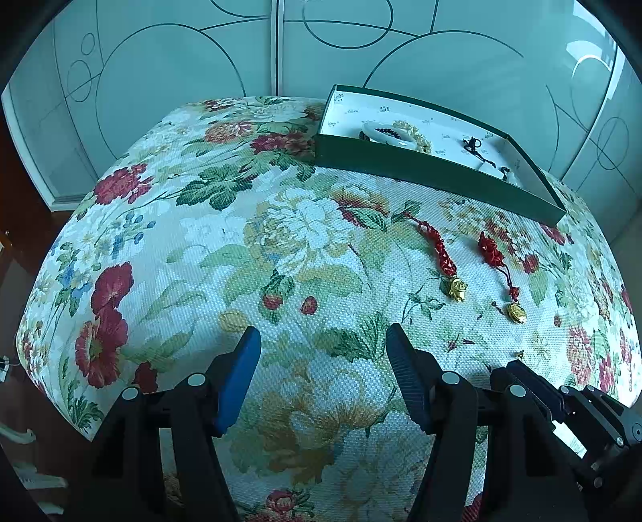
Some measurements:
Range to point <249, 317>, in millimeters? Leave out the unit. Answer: 140
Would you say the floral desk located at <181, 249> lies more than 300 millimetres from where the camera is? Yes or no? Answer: No
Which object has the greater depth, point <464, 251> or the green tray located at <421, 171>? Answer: green tray located at <421, 171>
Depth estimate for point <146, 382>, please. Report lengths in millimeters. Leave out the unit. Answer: 109
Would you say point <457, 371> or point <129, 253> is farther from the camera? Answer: point <129, 253>
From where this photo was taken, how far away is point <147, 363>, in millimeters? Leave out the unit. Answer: 115
